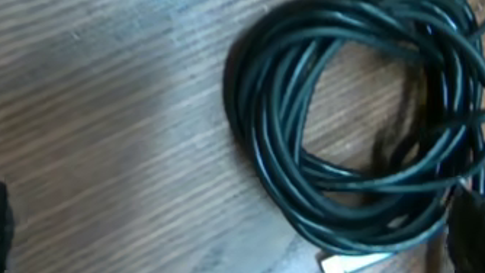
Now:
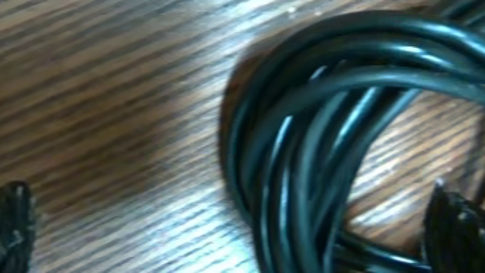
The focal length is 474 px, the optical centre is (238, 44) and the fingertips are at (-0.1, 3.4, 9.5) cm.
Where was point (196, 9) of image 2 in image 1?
[203, 9]
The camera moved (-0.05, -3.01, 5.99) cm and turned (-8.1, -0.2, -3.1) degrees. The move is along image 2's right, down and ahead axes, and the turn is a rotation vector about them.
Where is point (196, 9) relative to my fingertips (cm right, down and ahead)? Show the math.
Same point in image 1: (203, 9)
Lens distortion: small
Corrected for the turn = (203, 9) rotated by (8.1, 0.2, 3.1) degrees = (208, -61)
Parallax in y = -61 - 9 = -70 px
Pixels from centre = -61 - 44 = -105 px
Depth = (focal length × move down - pixels from centre × move ahead) / parallax = (474 × (-3.01) - (-105) × 5.99) / (-70) = (-1426.74 - (-628.95)) / (-70) = -797.79 / (-70) = 11.4 cm
Right of the camera = (x - centre x) × depth / focal length = (196 - 238) × 11.4 / 474 = -1.0 cm
Down from the camera = (y - centre y) × depth / focal length = (9 - 44) × 11.4 / 474 = -0.8 cm
Offset = (right, down, depth) - fingertips = (-1.0, -0.8, 11.4) - (-0.1, 3.4, 9.5) = (-0.9, -4.2, 1.9) cm
Between the fingers? no
